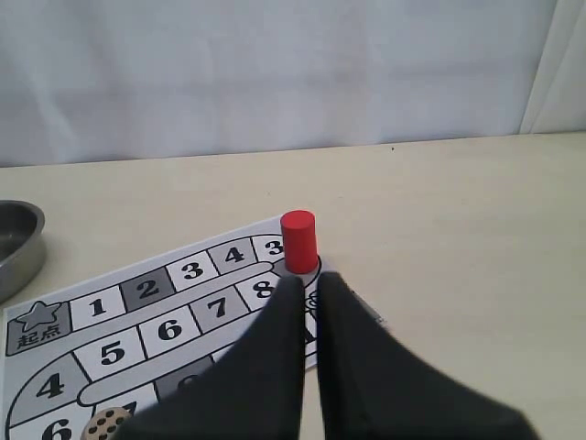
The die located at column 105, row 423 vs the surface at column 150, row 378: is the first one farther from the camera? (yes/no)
No
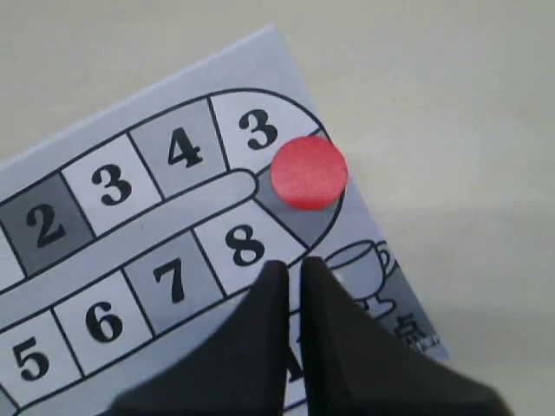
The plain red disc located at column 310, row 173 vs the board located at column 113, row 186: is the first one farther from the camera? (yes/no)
No
